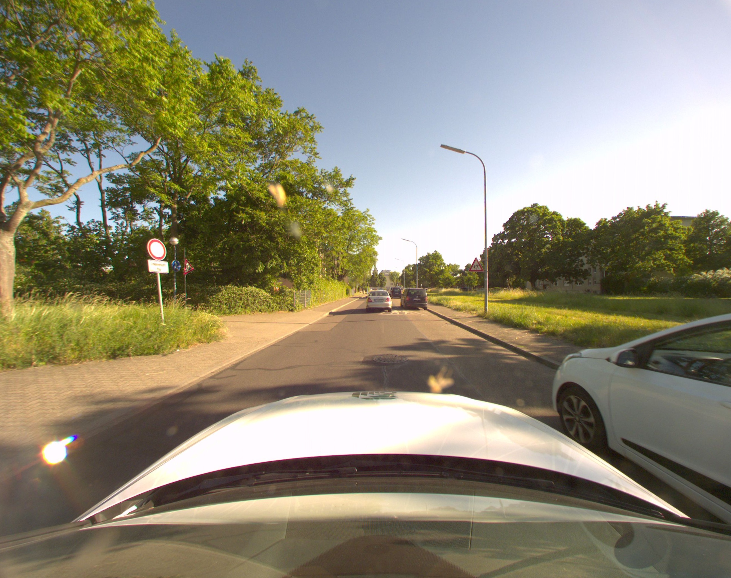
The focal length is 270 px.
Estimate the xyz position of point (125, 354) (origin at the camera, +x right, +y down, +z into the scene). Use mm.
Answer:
(-5543, 1498, 6199)

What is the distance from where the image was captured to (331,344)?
7.74 m

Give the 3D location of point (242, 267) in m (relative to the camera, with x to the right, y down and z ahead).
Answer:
(-7.58, -1.19, 16.26)

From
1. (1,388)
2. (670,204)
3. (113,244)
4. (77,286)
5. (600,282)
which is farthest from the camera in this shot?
(600,282)

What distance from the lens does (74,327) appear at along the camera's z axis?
21.6 ft

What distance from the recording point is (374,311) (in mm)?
18514

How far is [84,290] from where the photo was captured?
1375 cm

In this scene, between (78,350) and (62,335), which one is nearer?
(78,350)

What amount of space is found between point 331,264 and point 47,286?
2621 centimetres

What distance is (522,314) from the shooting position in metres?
11.2

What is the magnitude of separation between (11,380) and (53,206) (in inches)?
227

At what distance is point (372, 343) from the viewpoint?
25.5 ft

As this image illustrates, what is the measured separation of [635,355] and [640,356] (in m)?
0.04

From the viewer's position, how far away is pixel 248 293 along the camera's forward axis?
51.7ft

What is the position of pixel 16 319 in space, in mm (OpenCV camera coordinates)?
(-8497, 766, 6566)

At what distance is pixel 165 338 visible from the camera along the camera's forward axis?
7160 mm

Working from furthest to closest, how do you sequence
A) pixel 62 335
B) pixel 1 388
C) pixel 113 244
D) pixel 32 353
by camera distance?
1. pixel 113 244
2. pixel 62 335
3. pixel 32 353
4. pixel 1 388

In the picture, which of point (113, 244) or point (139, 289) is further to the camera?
point (113, 244)

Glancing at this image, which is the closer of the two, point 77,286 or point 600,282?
point 77,286

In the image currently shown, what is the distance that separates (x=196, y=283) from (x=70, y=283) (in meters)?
5.59

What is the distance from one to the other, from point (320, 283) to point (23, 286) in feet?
55.9

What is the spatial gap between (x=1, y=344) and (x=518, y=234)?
54260 mm

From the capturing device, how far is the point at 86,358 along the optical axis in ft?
19.2
